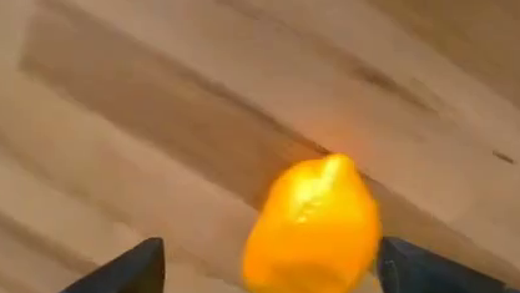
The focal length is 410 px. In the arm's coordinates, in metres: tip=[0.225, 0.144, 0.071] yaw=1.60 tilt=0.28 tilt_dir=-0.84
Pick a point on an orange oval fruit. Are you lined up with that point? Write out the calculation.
Orange oval fruit: pixel (314, 235)
Going straight down, the gripper lands at: (304, 137)
Offset right in the image ~ 0.009 m
Offset up in the image ~ -0.019 m
Image right, in the arm's axes = (cos(yaw), sin(yaw)) = (cos(1.60), sin(1.60)) = (-0.029, 1.000)
Image up, in the arm's axes = (-sin(yaw), cos(yaw)) = (-1.000, -0.029)
Move = offset right * image right + offset up * image up = 0.009 * (-0.029, 1.000) + (-0.019) * (-1.000, -0.029) = (0.019, 0.010) m
Goal = tip + move = (0.225, 0.144) + (0.019, 0.010) = (0.244, 0.154) m
Length of the move = sqrt(0.019**2 + 0.010**2) = 0.021 m
Lined up (within 0.02 m)? 0.021 >= 0.02, so no
